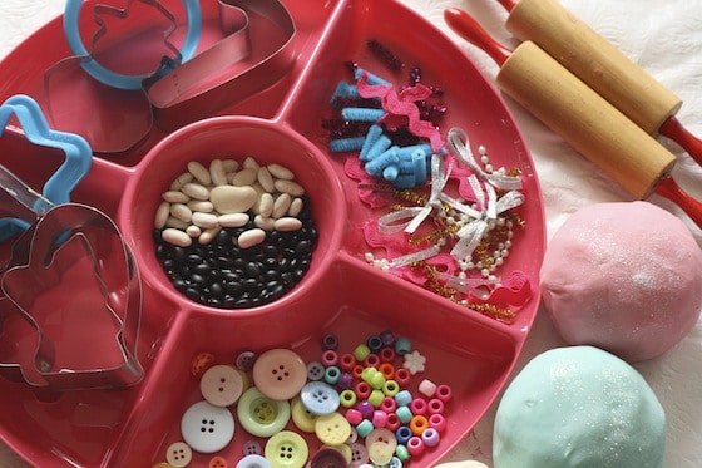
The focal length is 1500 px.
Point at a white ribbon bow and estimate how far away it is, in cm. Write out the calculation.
Position in the image: (483, 216)
Endpoints: (454, 257), (510, 191)
Size in the image = √((510 - 454)² + (257 - 191)²) = 87 px
True size ≈ 4.8 cm
Distance = focal length × true size / size in the image = 1500 × 4.8 / 87 = 82.8 cm
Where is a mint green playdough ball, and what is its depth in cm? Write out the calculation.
Position in the image: (579, 414)
Endpoints: (497, 414), (665, 415)
Size in the image = √((665 - 497)² + (415 - 414)²) = 168 px
True size ≈ 8.3 cm
Distance = focal length × true size / size in the image = 1500 × 8.3 / 168 = 74.1 cm
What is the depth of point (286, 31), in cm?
84.8
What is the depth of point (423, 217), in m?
0.818
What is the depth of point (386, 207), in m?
0.828
